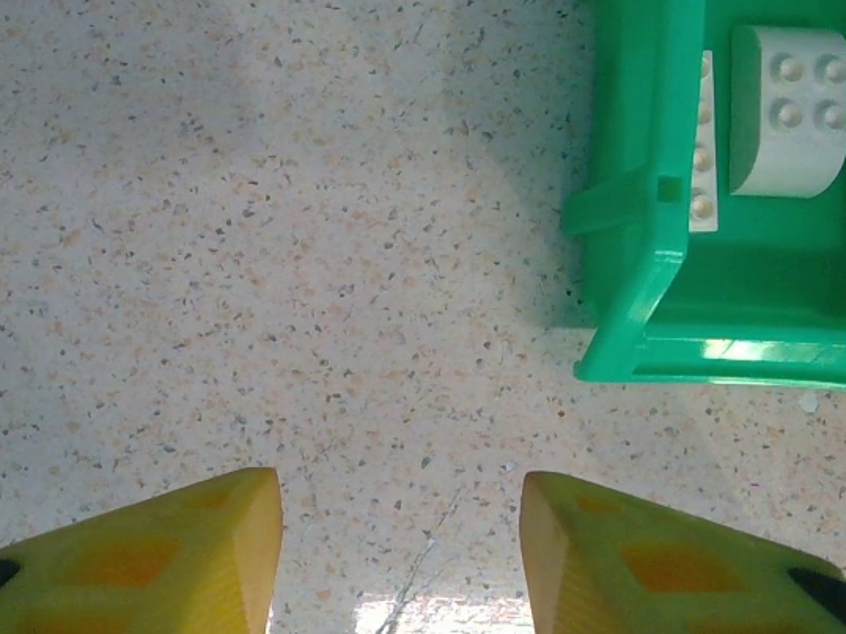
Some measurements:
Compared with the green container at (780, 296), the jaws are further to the left in the image.
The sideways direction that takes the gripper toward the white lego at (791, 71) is right.
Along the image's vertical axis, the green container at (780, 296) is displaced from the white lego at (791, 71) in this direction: down.
